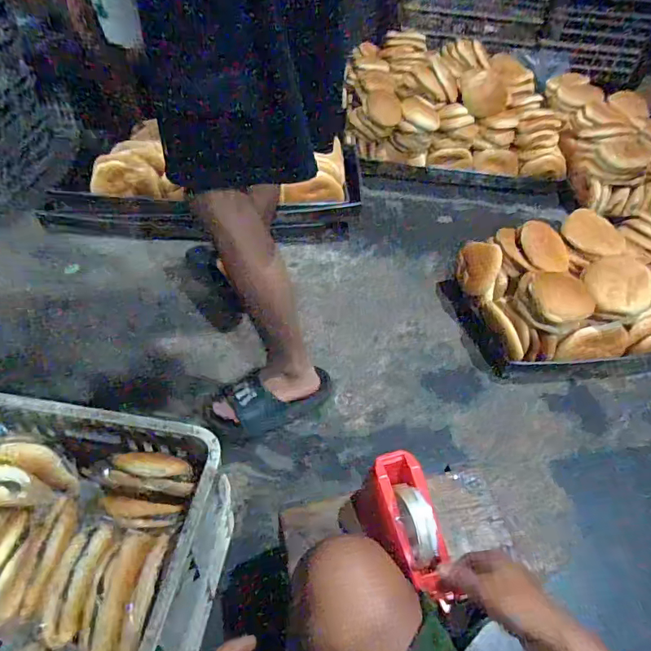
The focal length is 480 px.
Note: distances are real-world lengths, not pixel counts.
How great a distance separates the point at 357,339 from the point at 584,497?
1.900 ft

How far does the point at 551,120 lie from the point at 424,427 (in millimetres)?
1137

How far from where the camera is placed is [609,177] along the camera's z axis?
1412mm

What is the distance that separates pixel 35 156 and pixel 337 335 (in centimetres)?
105.0

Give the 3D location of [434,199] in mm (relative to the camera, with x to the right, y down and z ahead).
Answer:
(372, -427, 1602)

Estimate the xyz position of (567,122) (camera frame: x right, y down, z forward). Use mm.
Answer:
(838, -700, 1618)

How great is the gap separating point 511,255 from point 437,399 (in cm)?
39.1

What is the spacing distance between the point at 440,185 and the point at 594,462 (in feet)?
3.441

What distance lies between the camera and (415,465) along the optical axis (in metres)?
0.601

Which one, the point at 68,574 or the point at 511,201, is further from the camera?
the point at 511,201

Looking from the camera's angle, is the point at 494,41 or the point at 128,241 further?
the point at 494,41

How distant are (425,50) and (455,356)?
1.292 m

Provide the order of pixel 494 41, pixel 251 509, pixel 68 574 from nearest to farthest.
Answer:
1. pixel 68 574
2. pixel 251 509
3. pixel 494 41

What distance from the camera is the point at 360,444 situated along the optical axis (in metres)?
0.989

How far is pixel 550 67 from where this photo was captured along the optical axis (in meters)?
1.932

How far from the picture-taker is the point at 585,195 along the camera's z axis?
1.513m

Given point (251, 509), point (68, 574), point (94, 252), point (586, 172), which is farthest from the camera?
point (586, 172)

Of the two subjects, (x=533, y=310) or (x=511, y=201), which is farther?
(x=511, y=201)

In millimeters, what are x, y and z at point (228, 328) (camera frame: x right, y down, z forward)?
(-236, 9, 1175)

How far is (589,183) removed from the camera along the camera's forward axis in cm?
148.3

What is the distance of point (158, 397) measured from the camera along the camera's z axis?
1.019m

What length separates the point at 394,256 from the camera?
1383mm

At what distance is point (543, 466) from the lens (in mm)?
950
